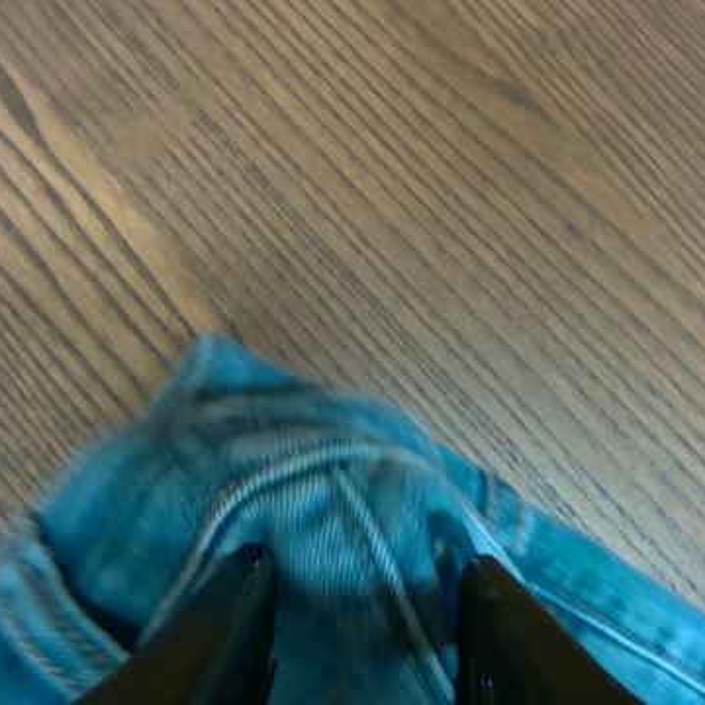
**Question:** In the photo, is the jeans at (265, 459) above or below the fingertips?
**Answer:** above

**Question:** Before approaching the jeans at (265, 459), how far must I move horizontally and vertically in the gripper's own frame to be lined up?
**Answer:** 2.6 centimetres left and 2.3 centimetres down

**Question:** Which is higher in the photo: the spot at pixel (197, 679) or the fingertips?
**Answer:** the fingertips

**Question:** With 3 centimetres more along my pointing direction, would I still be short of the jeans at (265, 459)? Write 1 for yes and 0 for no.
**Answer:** 1

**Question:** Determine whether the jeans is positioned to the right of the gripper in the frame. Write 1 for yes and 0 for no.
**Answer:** 0

